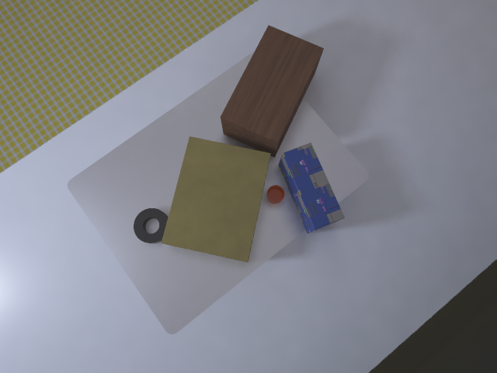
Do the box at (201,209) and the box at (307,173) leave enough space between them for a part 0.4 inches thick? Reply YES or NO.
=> YES
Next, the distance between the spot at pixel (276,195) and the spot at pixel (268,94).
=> ~7.9 inches
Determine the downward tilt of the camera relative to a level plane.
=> ~78°
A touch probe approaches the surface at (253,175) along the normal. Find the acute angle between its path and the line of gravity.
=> ~0°
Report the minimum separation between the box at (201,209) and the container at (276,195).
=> ~0.3 inches
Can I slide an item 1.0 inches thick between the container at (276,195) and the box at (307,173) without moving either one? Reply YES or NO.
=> NO
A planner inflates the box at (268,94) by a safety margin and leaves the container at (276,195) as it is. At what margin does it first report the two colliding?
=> ~2.5 inches
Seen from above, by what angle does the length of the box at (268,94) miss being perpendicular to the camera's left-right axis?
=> ~24°
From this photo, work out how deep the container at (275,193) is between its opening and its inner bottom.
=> ~0.8 inches
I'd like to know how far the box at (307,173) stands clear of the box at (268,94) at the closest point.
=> ~0.7 inches
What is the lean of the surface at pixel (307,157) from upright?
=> ~90°
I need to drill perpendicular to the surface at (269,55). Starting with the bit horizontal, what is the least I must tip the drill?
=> ~90°
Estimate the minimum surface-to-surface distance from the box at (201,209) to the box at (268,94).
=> ~0.6 inches
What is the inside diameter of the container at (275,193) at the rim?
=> ~1.3 inches
